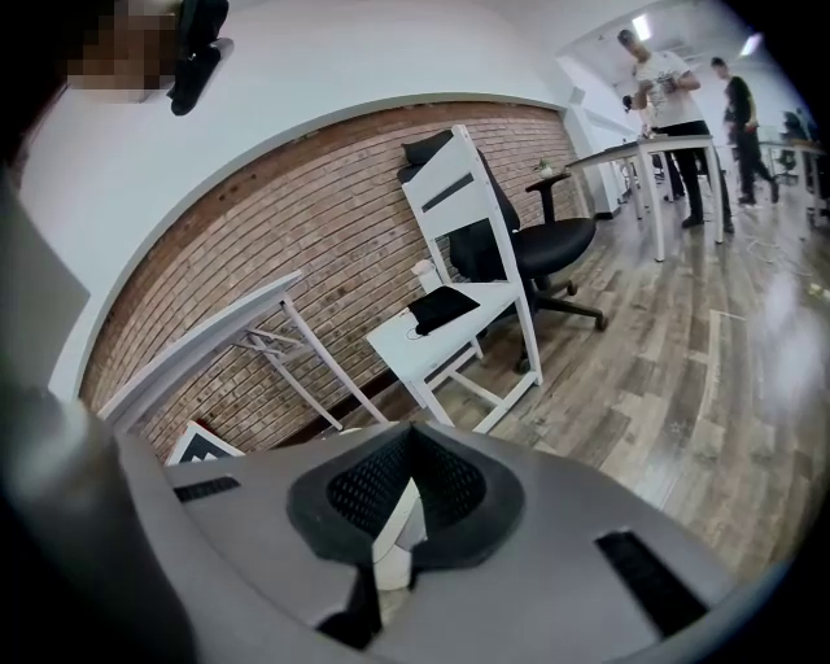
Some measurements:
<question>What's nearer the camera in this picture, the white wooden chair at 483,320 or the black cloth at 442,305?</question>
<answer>The white wooden chair is closest.</answer>
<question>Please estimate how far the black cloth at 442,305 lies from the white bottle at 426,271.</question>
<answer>Estimated: 7.3 inches.</answer>
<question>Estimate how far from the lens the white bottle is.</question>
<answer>25.9 inches, roughly.</answer>
